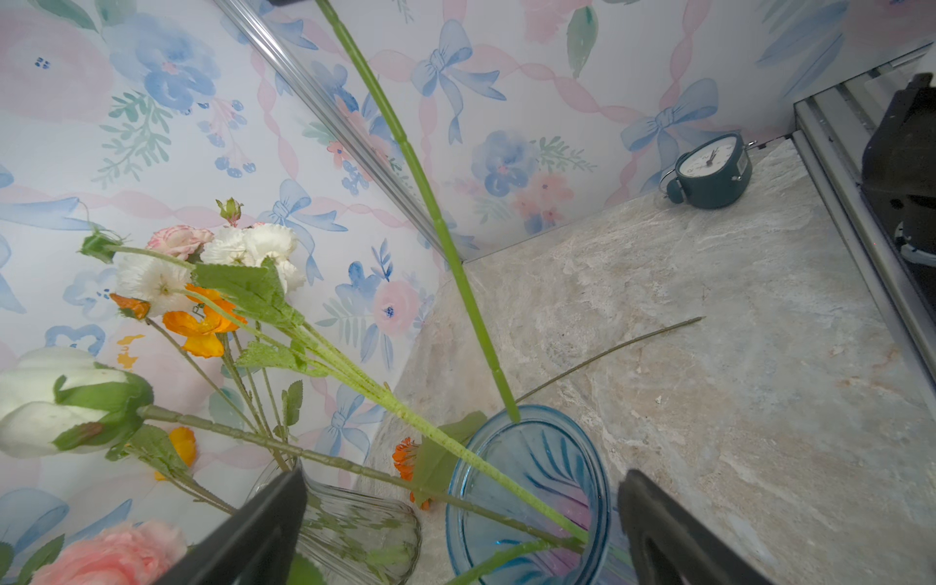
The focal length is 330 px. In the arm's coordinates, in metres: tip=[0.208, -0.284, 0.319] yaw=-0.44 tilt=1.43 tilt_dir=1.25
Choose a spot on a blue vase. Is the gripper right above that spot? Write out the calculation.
Blue vase: at (532, 456)
Where the gripper would land: (602, 572)
Gap right in the picture: about -0.033 m
Gap up in the picture: about 0.067 m
Picture right, in the arm's axes = (cos(yaw), sin(yaw)) = (cos(-0.44), sin(-0.44)) = (0.905, -0.426)
Picture up, in the arm's axes = (-sin(yaw), cos(yaw)) = (0.426, 0.905)
Move = gap right * picture right + gap up * picture up = -0.033 * (0.905, -0.426) + 0.067 * (0.426, 0.905) = (-0.001, 0.075) m
Goal = tip + move = (0.208, -0.284) + (-0.001, 0.075) = (0.207, -0.209) m
Length of the move = sqrt((-0.001)^2 + 0.075^2) = 0.075 m
Lined up (within 0.02 m)? 0.075 >= 0.02, so no
